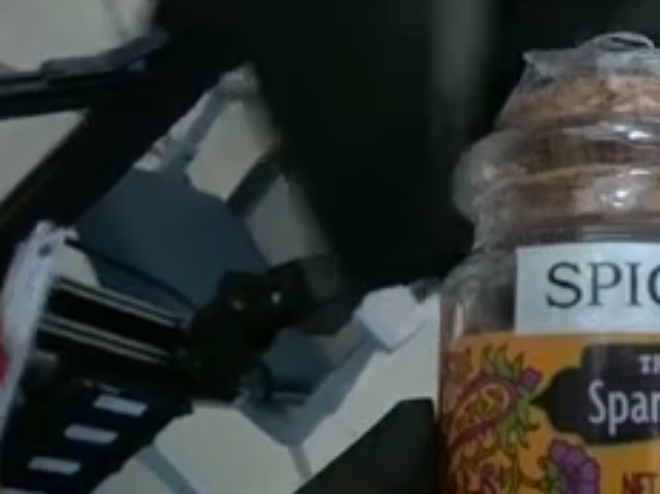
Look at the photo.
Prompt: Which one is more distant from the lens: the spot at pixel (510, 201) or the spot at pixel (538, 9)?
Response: The spot at pixel (538, 9).

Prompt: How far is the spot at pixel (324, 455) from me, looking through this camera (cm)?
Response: Around 280.8 centimeters.

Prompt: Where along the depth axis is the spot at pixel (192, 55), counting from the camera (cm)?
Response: Around 61.2 centimeters.

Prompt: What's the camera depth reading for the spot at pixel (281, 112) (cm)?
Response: Around 9.1 centimeters.

